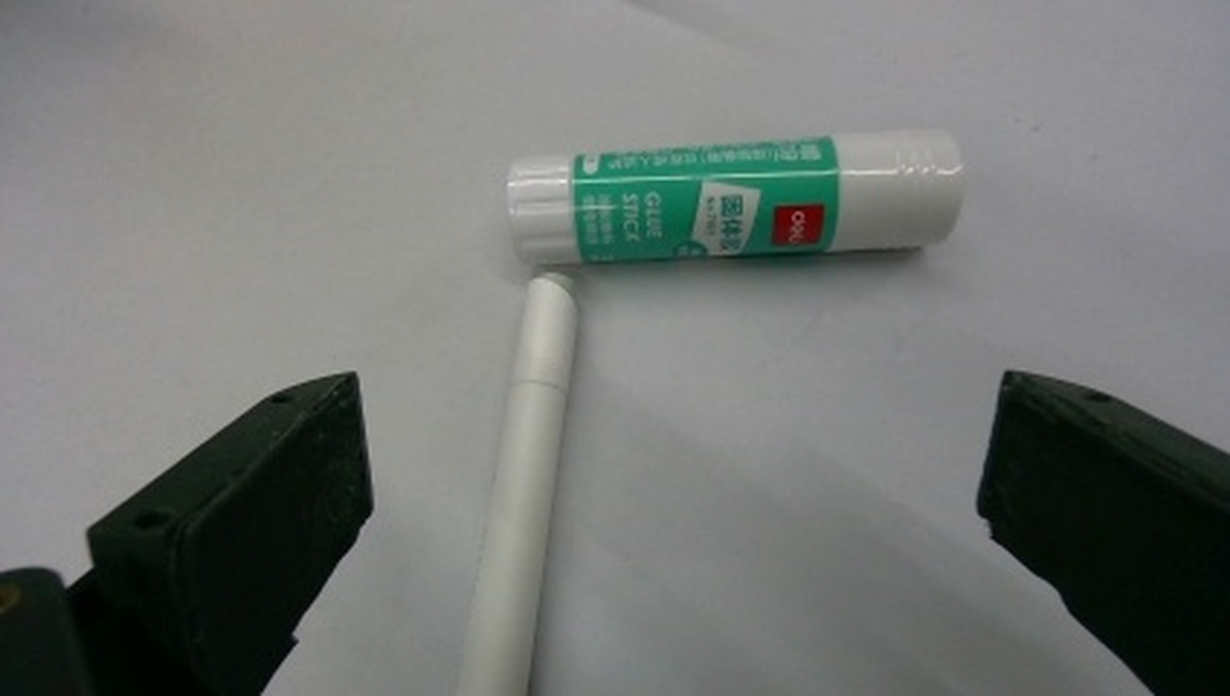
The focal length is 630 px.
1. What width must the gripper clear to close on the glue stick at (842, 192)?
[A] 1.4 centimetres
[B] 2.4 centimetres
B
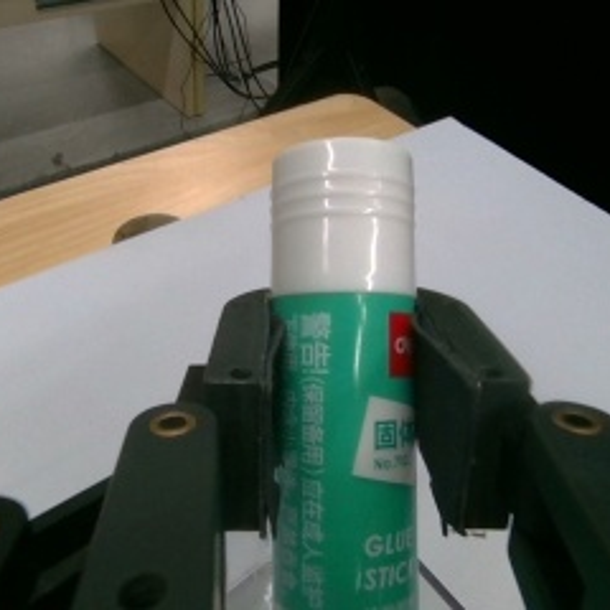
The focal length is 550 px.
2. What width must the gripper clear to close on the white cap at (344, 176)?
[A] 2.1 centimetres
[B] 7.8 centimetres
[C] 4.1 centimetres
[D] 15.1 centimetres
A
